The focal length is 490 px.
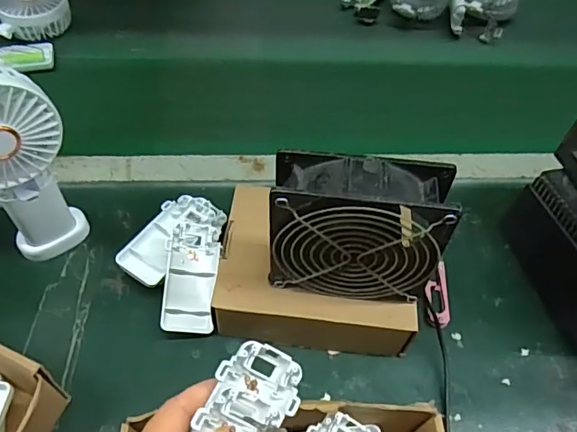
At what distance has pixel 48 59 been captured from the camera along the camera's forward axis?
0.628 metres

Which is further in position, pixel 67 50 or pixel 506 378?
pixel 67 50

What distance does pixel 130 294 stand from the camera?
1.429ft

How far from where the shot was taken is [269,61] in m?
0.709

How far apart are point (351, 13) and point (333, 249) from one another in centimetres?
53.1

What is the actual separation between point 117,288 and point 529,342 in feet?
1.217

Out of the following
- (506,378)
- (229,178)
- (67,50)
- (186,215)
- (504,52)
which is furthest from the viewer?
(504,52)

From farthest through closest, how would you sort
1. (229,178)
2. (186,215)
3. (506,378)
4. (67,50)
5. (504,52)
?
(504,52), (67,50), (229,178), (186,215), (506,378)

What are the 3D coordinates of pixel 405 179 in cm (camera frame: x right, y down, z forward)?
(7.6, -2.4, 32.2)

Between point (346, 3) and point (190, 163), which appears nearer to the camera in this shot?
point (190, 163)

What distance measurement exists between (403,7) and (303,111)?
216 millimetres

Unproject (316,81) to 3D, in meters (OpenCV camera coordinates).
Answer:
(0.041, -0.195, 0.713)

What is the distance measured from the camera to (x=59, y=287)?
0.439 m

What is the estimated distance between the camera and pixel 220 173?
529 mm

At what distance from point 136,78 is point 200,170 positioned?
0.720 ft

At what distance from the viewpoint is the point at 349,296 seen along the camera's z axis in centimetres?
38.8

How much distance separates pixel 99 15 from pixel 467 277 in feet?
2.082

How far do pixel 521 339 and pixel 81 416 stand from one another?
14.83 inches

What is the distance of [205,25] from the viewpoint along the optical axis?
75.0cm

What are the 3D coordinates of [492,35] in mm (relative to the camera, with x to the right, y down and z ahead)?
(301, -266, 729)

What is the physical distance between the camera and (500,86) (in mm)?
740

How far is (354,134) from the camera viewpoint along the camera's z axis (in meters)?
0.744
